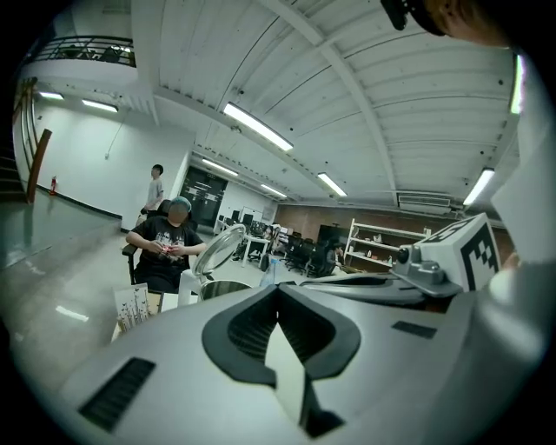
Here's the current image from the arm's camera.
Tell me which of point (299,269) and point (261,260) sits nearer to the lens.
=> point (261,260)
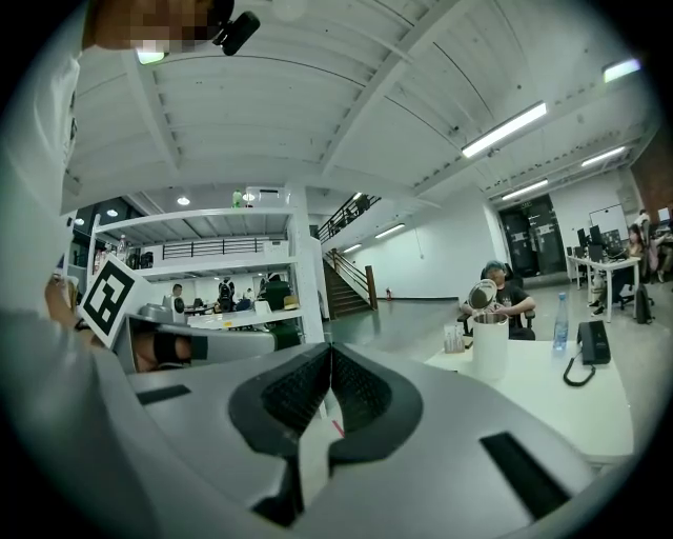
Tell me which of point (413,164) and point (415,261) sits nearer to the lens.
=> point (413,164)
